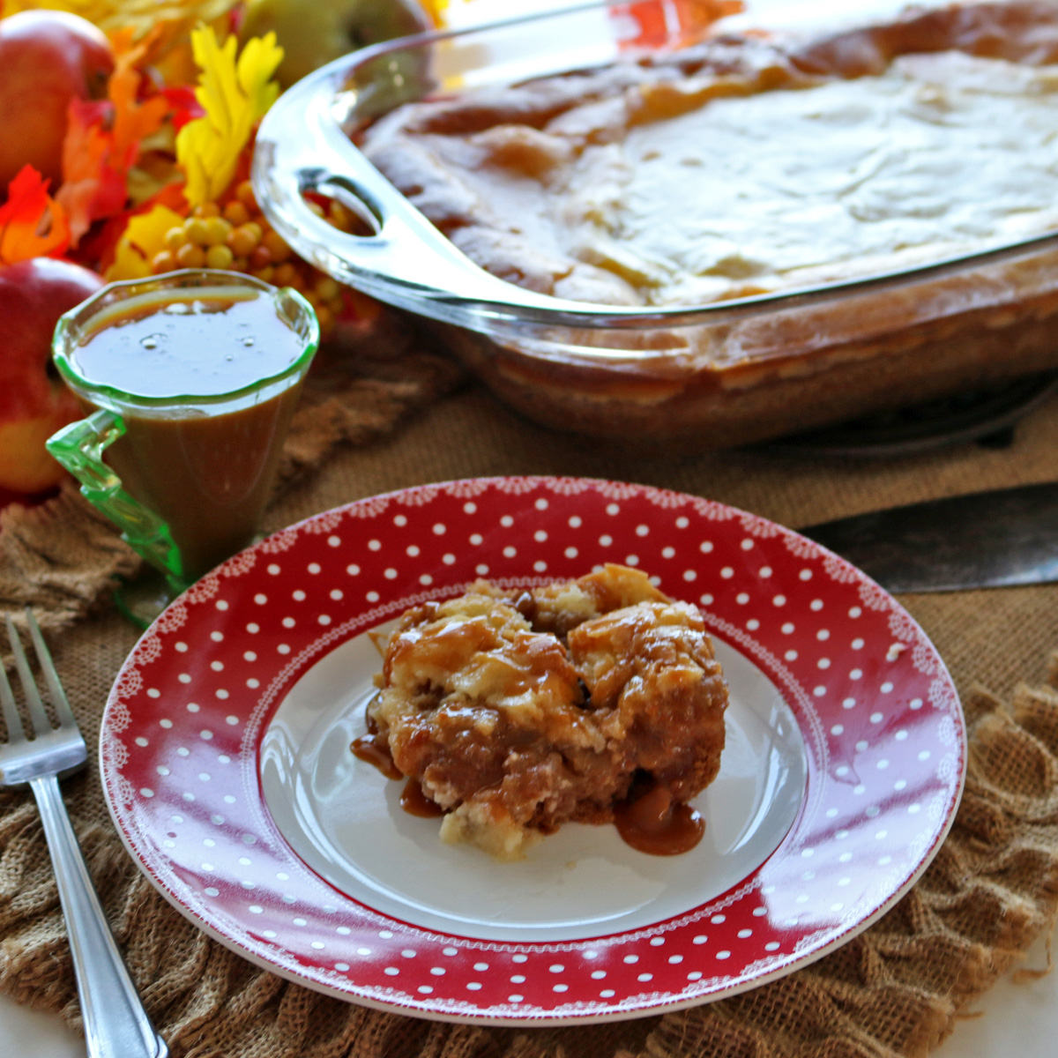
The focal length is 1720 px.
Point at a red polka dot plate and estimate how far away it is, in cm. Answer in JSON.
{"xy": [577, 896], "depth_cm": 40.4}
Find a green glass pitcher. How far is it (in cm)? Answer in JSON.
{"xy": [183, 409], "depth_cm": 46.8}
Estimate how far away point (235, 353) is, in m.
0.50
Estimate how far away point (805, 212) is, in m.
0.61
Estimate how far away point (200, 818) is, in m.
0.41
